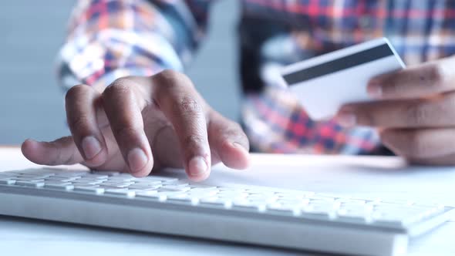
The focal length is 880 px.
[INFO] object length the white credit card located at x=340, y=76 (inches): 3
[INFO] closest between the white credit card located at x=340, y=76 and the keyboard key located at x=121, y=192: keyboard key
